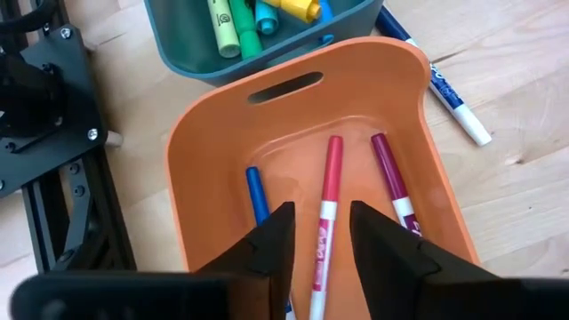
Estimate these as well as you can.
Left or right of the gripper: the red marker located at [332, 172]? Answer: right
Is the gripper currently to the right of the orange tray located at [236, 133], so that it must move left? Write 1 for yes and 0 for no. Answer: 1
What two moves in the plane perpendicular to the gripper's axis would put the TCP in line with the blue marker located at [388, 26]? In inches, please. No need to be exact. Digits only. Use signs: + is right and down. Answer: [3, -3]
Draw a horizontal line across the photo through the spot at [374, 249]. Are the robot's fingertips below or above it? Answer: above
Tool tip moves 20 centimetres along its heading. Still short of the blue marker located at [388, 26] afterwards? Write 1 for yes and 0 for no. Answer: 0
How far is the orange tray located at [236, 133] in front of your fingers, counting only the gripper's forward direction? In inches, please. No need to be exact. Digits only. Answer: 4
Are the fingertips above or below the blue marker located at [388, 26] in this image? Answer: below
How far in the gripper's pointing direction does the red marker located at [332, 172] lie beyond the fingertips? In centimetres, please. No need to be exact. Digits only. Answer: 10
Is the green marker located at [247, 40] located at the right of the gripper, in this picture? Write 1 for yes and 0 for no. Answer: 0
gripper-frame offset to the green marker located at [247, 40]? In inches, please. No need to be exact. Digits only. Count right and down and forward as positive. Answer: [-2, -3, 6]
